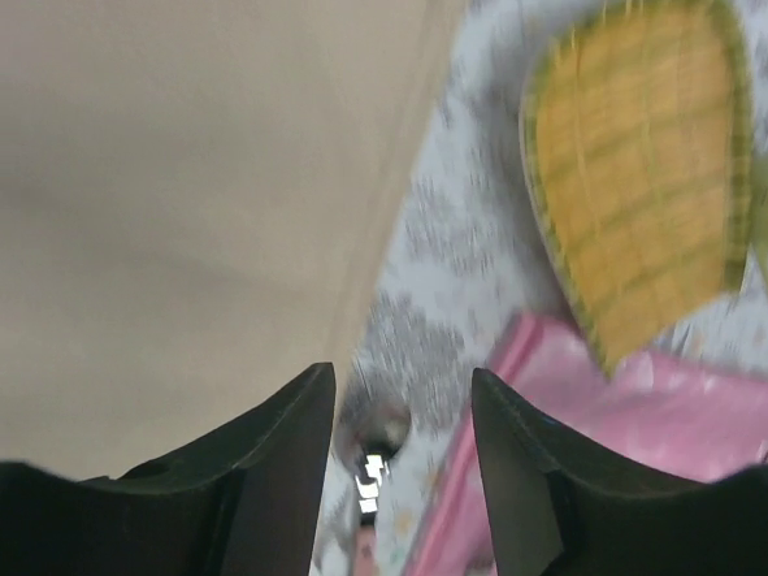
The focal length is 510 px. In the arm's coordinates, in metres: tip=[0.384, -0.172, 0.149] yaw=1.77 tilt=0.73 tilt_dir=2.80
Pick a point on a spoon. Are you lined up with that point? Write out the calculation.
Spoon: pixel (373, 425)
Where the gripper would land if lowered straight down: (300, 290)
Offset right in the image ≈ 0.039 m
Offset up in the image ≈ -0.084 m
Image right, in the arm's axes = (cos(yaw), sin(yaw)) = (cos(1.77), sin(1.77)) = (-0.198, 0.980)
Image up, in the arm's axes = (-sin(yaw), cos(yaw)) = (-0.980, -0.198)
Move = offset right * image right + offset up * image up = 0.039 * (-0.198, 0.980) + (-0.084) * (-0.980, -0.198) = (0.075, 0.055) m
Goal = tip + move = (0.384, -0.172) + (0.075, 0.055) = (0.459, -0.117) m
Distance to move = sqrt(0.075^2 + 0.055^2) = 0.093 m
Lined up (within 0.02 m)? 0.093 >= 0.02, so no
